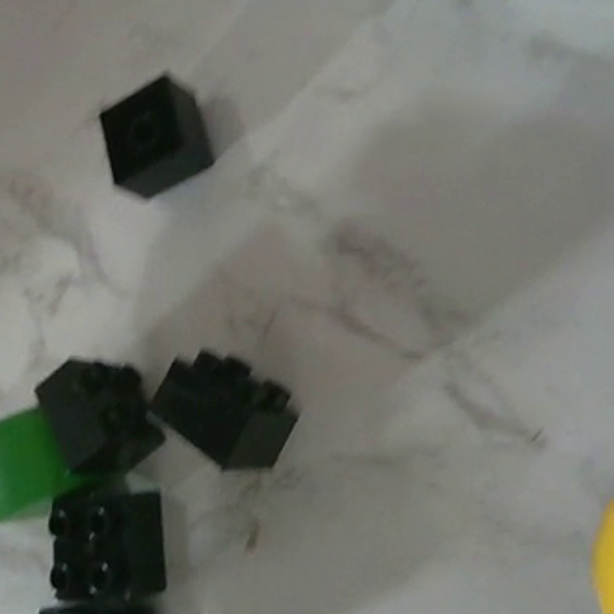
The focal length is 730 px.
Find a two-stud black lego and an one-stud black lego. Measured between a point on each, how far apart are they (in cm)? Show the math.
Two-stud black lego: pixel (233, 415), depth ≈ 20.3 cm
One-stud black lego: pixel (159, 142), depth ≈ 25.1 cm
Offset across the image ≈ 8.7 cm
Depth offset = 25.1 - 20.3 = 4.8 cm
Straight-line distance = sqrt(offset across the image^2 + depth offset^2) = sqrt(8.7^2 + 4.8^2) = 9.9 cm
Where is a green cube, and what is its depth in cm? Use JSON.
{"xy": [17, 458], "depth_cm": 24.6}
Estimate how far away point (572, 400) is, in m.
0.19
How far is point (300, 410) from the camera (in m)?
0.23
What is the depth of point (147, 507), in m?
0.24
